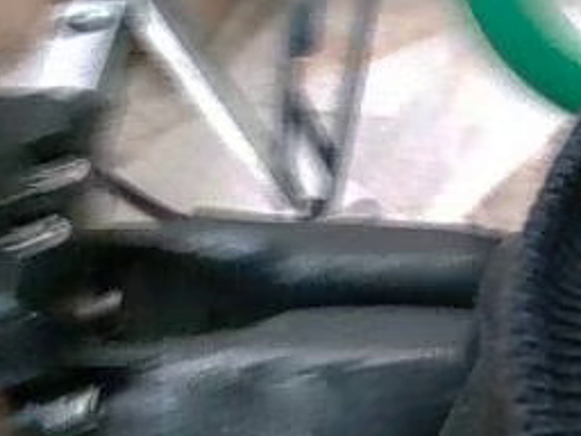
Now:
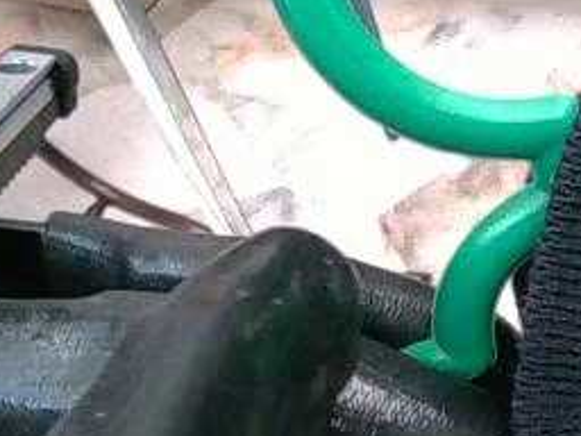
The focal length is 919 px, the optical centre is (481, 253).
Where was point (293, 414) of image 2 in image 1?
on the gripper
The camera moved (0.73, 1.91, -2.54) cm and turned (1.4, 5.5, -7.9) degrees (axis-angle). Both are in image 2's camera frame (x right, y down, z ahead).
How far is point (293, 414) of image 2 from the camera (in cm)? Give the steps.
Same point in image 1: it moves with the camera, so can't triangulate
Depth by eye: about 8.0 cm
